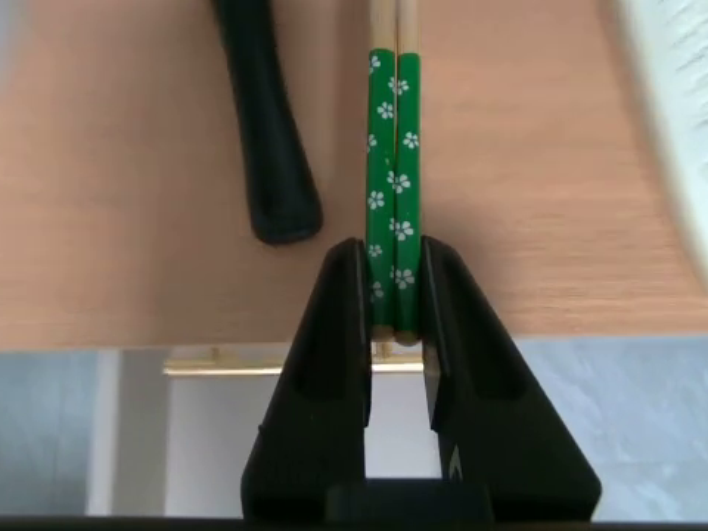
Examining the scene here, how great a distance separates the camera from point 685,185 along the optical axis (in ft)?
0.590

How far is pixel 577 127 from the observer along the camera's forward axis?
0.187 meters

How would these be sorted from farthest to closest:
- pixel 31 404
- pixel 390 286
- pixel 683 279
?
pixel 31 404 > pixel 683 279 > pixel 390 286

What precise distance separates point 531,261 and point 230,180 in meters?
0.113

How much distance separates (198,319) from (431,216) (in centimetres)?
9.0

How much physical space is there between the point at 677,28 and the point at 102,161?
0.752ft

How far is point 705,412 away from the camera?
941 mm

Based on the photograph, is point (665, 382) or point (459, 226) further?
point (665, 382)

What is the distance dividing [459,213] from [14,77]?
0.558 ft

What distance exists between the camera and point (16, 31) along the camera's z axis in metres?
0.178

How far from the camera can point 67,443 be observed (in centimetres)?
87.6

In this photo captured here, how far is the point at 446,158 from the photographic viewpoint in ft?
0.601

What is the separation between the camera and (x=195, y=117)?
0.600 feet

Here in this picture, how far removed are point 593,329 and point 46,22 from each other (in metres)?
0.231

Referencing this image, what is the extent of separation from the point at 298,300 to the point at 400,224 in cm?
5.3

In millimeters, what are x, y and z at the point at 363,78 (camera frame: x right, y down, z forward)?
(4, -73, 189)

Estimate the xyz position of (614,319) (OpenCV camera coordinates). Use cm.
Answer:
(9.3, 1.9, 17.2)

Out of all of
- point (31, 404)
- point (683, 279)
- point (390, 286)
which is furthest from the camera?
point (31, 404)

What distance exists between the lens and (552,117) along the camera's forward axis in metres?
0.188

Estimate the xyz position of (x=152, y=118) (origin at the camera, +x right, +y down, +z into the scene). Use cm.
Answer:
(-7.6, -5.5, 18.2)

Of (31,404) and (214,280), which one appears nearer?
(214,280)

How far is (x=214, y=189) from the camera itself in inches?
6.92
